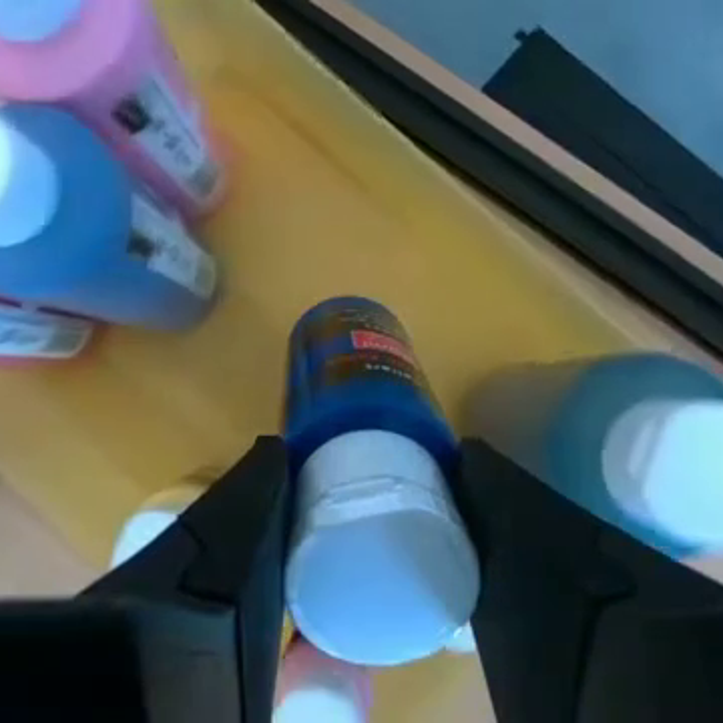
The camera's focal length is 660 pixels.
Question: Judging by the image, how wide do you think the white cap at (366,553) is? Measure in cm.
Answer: 2.3 cm

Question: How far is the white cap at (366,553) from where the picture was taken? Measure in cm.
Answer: 8.3 cm

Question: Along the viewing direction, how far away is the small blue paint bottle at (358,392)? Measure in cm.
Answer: 10.7 cm

